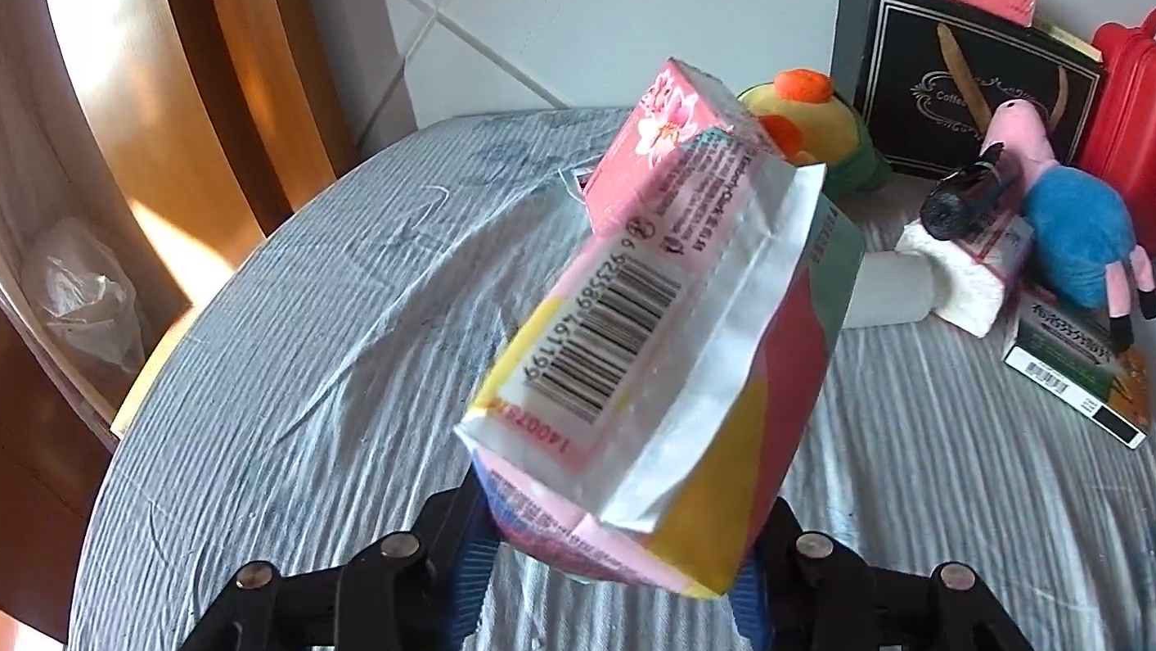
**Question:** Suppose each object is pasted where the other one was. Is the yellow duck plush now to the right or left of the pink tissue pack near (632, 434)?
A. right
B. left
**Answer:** B. left

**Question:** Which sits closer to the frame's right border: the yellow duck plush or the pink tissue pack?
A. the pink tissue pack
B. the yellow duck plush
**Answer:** B. the yellow duck plush

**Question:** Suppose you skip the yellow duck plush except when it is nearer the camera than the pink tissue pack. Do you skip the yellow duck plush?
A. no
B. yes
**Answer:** B. yes

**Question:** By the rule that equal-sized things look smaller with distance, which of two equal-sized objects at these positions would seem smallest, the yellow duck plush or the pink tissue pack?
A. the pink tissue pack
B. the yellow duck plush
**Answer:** B. the yellow duck plush

